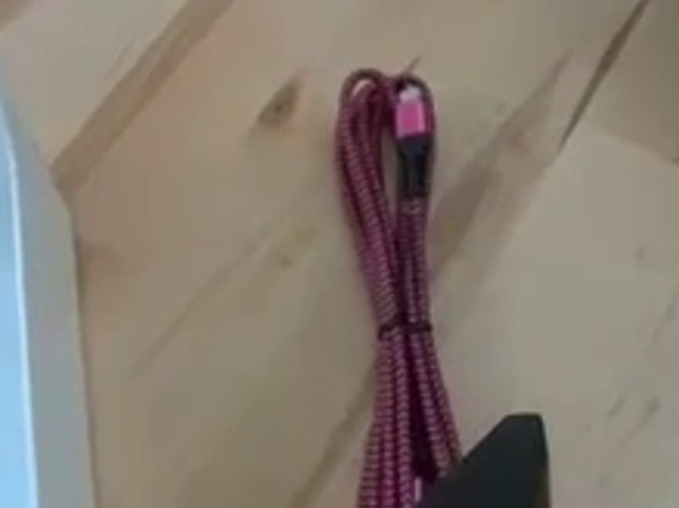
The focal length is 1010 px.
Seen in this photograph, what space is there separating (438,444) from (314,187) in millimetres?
92

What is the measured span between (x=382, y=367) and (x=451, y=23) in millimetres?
125

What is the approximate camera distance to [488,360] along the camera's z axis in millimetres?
284

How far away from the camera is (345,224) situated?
306 mm

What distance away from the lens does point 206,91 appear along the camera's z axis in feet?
1.08

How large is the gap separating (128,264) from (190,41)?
7.9cm

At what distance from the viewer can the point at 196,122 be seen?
32.6 cm

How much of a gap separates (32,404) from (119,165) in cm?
10.7

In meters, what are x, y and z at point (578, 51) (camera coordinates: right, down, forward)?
(0.079, -0.067, 0.325)

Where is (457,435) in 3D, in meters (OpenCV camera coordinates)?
(0.032, 0.049, 0.270)

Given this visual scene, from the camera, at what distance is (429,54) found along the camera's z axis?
329mm

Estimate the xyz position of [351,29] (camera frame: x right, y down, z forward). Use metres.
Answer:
(0.005, -0.073, 0.336)

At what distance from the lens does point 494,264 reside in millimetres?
296

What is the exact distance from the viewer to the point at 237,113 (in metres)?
0.33

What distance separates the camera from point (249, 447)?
0.921 ft

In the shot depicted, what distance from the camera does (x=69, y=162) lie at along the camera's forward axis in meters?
0.32

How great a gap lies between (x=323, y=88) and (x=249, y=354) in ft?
0.30

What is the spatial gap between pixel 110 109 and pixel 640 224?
6.58 inches
